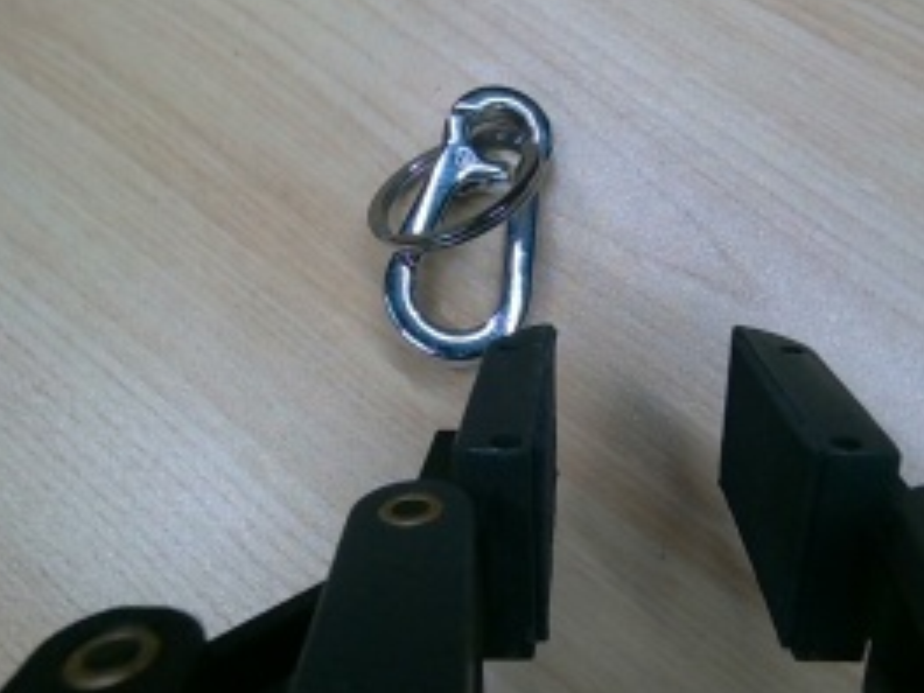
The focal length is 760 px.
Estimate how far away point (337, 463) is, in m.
0.12
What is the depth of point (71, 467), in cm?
12.2
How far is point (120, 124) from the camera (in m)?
0.14
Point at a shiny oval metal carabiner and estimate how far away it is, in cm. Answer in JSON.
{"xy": [495, 124], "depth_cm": 12.8}
